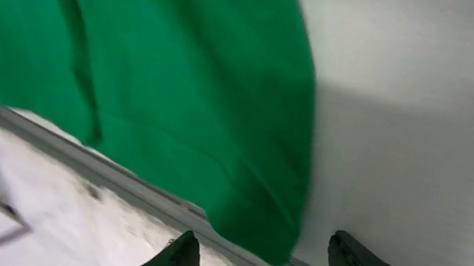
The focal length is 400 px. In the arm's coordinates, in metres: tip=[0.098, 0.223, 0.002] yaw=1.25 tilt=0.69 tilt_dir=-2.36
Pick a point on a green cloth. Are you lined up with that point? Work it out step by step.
Green cloth: pixel (158, 44)
Where the gripper would land if lowered vertically: (273, 228)
Error right in the image ≈ -0.056 m
Error up in the image ≈ 0.063 m
Image right, in the arm's axes = (cos(yaw), sin(yaw)) = (cos(1.25), sin(1.25)) = (0.315, 0.949)
Image up, in the arm's axes = (-sin(yaw), cos(yaw)) = (-0.949, 0.315)
Move = error right · image right + error up · image up = -0.056 · (0.315, 0.949) + 0.063 · (-0.949, 0.315) = (-0.077, -0.033) m
New position = tip + move = (0.098, 0.223) + (-0.077, -0.033) = (0.021, 0.190) m
Length of the move = √((-0.077)² + (-0.033)²) = 0.084 m
Lined up (within 0.02 m)? 0.084 ≥ 0.02, so no
